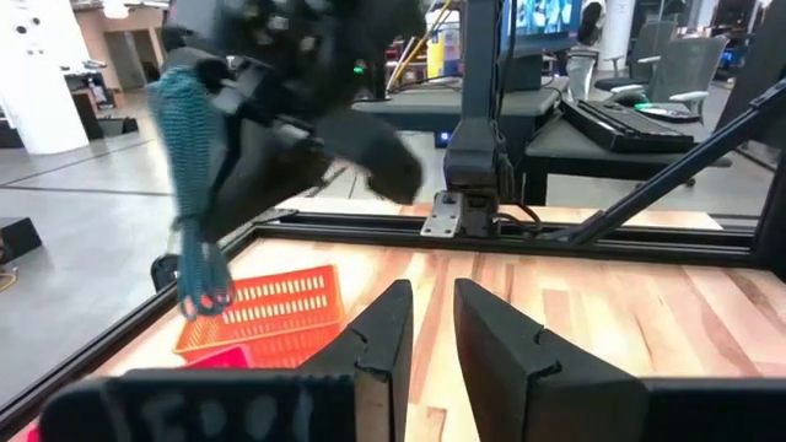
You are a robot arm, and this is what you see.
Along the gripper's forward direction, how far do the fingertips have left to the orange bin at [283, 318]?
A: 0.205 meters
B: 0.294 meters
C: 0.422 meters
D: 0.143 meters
B

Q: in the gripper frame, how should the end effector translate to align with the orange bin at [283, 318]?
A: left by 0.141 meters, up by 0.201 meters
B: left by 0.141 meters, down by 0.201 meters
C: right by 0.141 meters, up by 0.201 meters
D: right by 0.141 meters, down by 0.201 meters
B

